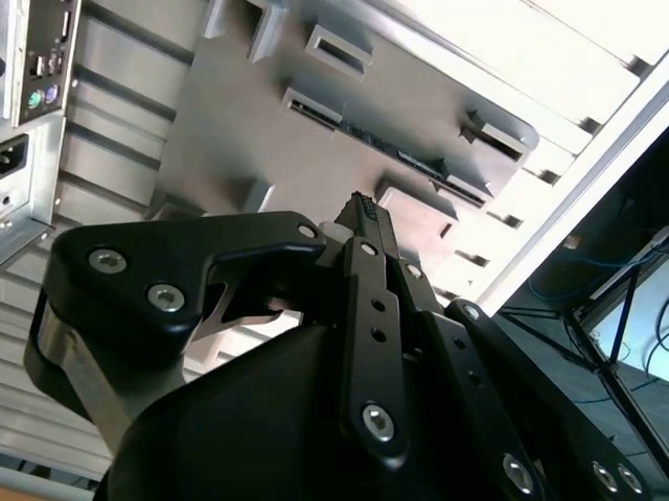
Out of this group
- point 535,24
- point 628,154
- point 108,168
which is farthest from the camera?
point 108,168

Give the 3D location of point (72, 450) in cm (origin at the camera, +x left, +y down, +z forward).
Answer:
(30.9, 24.1, 48.5)

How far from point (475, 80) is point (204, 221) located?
0.698 ft

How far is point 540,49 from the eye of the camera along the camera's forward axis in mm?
241

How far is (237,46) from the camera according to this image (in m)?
0.245

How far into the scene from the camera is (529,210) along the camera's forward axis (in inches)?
11.73

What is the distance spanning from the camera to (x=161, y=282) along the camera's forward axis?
7.8 cm

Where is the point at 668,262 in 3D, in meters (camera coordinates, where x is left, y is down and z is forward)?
(-0.904, 0.041, 1.103)

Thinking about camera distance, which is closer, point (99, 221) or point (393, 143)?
point (393, 143)

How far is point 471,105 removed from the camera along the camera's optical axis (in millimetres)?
257

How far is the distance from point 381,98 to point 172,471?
0.243 metres

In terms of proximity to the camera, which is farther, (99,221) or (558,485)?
(99,221)

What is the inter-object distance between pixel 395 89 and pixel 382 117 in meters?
0.019

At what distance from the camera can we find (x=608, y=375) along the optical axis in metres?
1.046

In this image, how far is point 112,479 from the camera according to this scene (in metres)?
0.053

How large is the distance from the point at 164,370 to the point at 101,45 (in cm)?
25.6

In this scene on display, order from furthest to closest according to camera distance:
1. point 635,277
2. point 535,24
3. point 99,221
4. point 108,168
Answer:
point 635,277
point 99,221
point 108,168
point 535,24

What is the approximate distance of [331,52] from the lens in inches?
8.85

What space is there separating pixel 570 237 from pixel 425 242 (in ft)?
3.735

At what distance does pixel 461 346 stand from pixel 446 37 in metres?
0.208

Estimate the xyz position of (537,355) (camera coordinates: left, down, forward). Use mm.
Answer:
(-745, 394, 1497)

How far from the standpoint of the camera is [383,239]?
14.1 centimetres

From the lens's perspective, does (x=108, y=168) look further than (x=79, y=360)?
Yes
